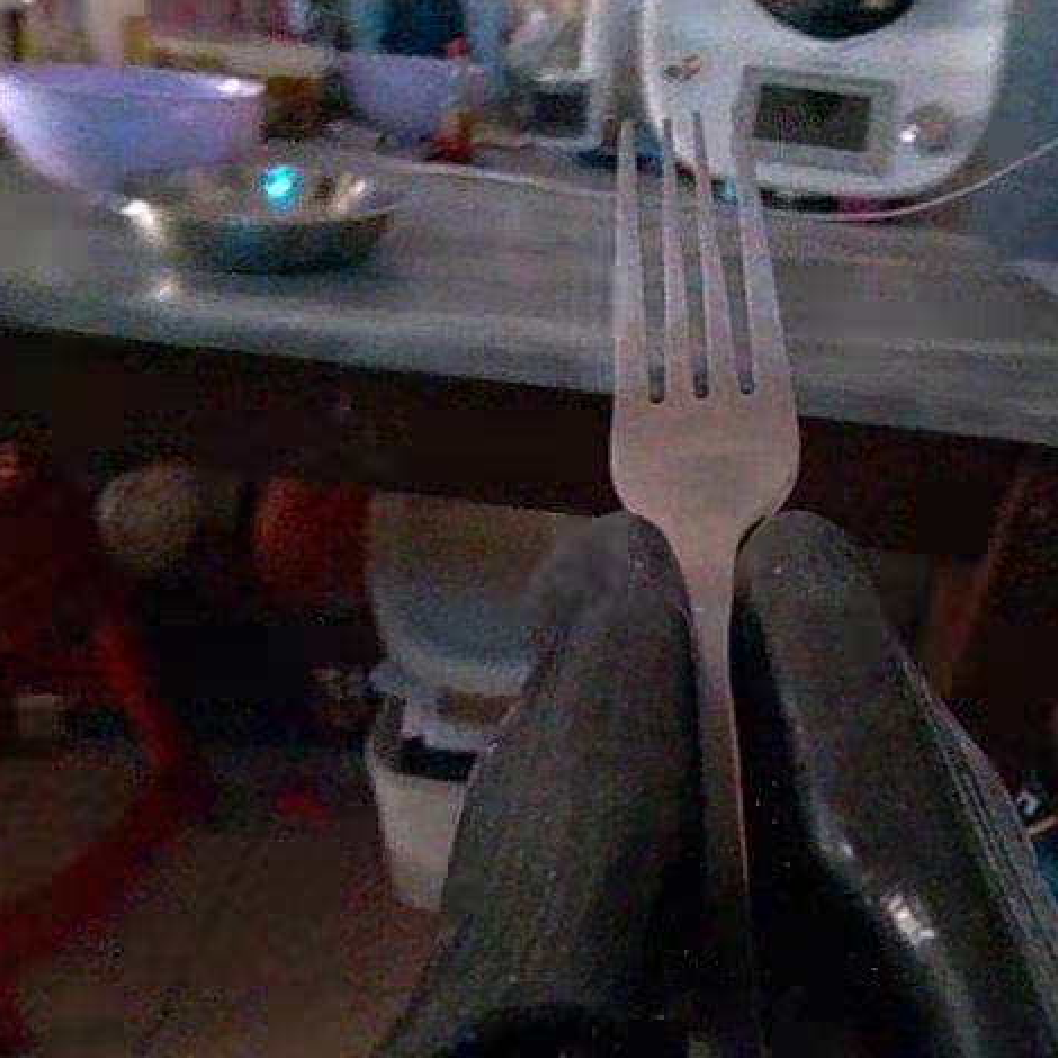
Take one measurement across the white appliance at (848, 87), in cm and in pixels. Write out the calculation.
Actual size ~ 27.2 cm
Endpoints: (642, 87), (1000, 87)
Size in the image = 1000 - 642 = 358 px
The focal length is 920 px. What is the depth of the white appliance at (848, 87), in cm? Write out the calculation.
Depth = focal length * actual size / size in the image = 920 * 27.2 / 358 = 69.9 cm
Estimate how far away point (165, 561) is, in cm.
93.3
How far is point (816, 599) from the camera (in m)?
0.07
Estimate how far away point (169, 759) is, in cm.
86.2
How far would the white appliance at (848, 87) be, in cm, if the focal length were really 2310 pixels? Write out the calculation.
Depth = focal length * actual size / size in the image = 2310 * 27.2 / 358 = 175.5 cm
